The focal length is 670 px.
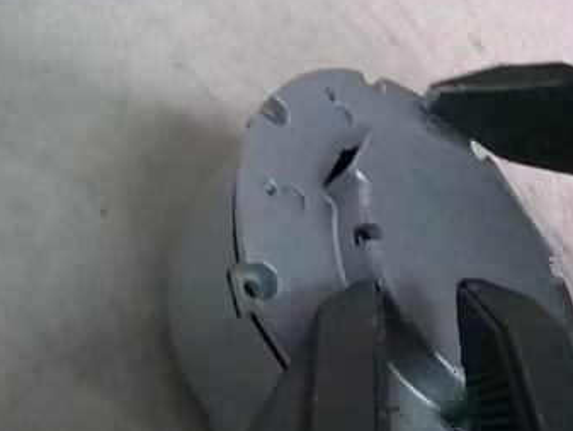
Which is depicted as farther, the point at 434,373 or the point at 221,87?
the point at 221,87

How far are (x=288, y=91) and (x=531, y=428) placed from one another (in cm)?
7.8

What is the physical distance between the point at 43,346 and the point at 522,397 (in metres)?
0.066

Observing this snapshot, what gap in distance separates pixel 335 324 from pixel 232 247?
0.021 meters

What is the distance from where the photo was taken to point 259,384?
9.0 cm

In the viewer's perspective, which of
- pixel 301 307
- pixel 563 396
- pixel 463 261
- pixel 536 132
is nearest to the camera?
pixel 563 396

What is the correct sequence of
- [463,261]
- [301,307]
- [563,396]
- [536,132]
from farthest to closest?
[536,132] > [463,261] > [301,307] > [563,396]

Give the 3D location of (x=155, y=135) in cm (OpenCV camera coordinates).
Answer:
(-2.4, -1.5, 12.9)

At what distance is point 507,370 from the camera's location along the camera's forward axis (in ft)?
0.228

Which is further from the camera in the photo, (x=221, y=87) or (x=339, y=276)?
(x=221, y=87)

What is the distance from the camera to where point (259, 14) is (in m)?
0.173

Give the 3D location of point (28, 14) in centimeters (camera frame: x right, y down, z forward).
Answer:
(-4.8, -3.7, 13.0)

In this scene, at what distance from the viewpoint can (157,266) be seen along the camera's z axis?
0.112 meters

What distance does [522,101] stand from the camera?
148 millimetres

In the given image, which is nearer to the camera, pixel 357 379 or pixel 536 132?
pixel 357 379

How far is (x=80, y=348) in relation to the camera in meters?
0.099

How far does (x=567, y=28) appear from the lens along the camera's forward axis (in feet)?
1.025

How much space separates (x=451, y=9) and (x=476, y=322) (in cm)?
18.7

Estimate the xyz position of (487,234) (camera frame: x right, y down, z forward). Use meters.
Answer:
(0.040, 0.004, 0.131)

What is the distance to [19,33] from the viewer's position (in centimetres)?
12.6

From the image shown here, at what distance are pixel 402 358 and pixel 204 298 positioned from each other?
1.21 inches

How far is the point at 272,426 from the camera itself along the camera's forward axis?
0.225 ft

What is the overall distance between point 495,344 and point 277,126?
0.183ft
